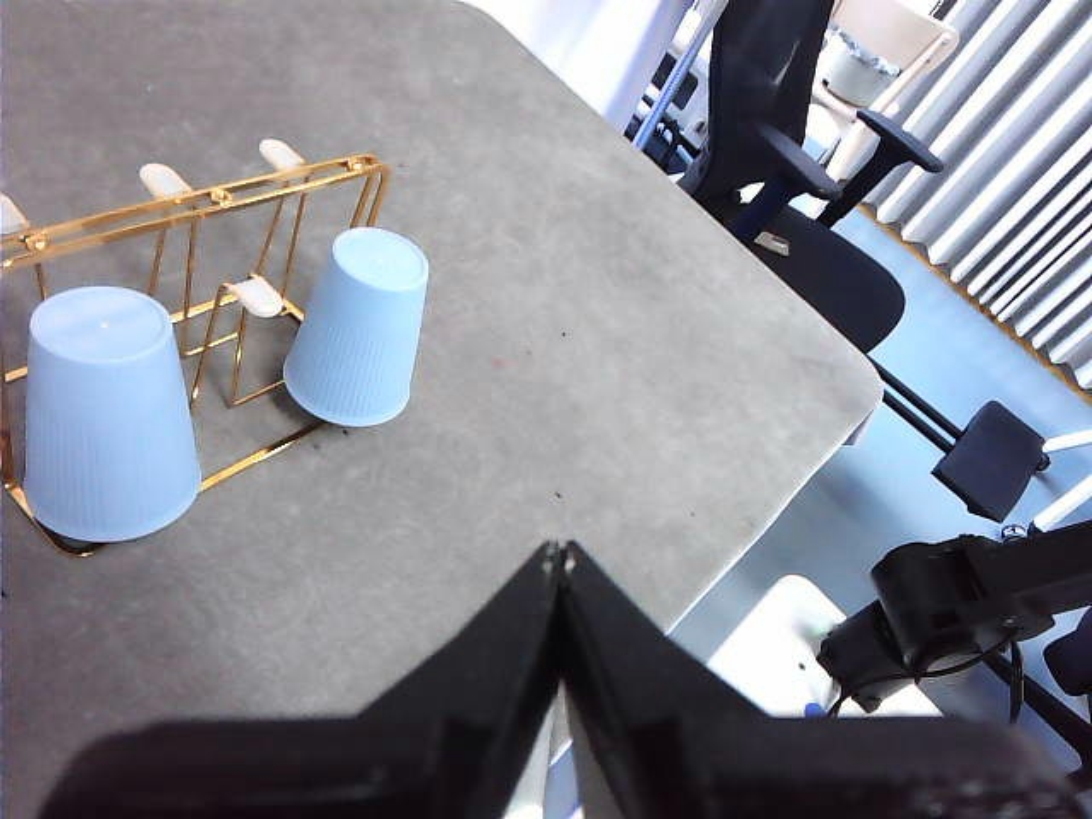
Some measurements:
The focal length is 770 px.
The width across the pale blue ribbed cup near [350, 359] works out to 7.4 cm.
The z-distance from the camera to the pale blue ribbed cup near [350, 359] is 48.5 cm.
The estimated length of the pale blue ribbed cup near [350, 359] is 12.8 cm.
